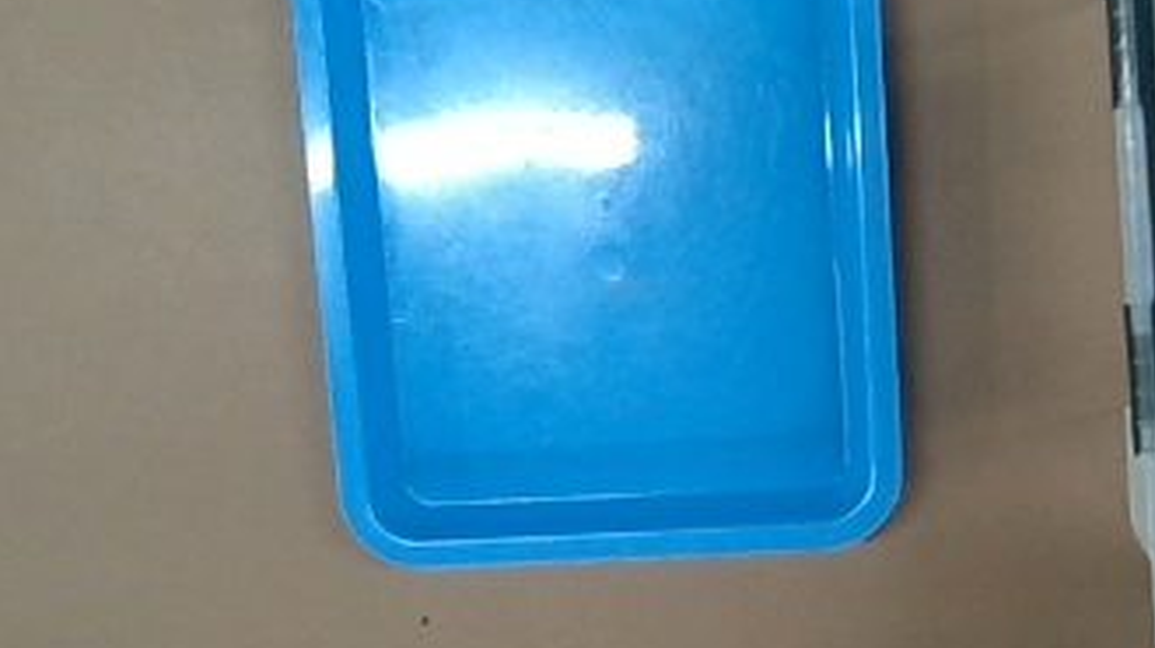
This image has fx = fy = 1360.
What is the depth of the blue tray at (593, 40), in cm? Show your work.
Physical size ≈ 26.2 cm
Opposite edges: (313, 205), (883, 172)
Size in the image = √((883 - 313)² + (205 - 172)²) = 571 px
Distance from the camera = focal length · physical size / size in the image = 1360 · 26.2 / 571 = 62.4 cm
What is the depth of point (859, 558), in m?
0.660
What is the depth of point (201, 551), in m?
0.677
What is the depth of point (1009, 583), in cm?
65.8
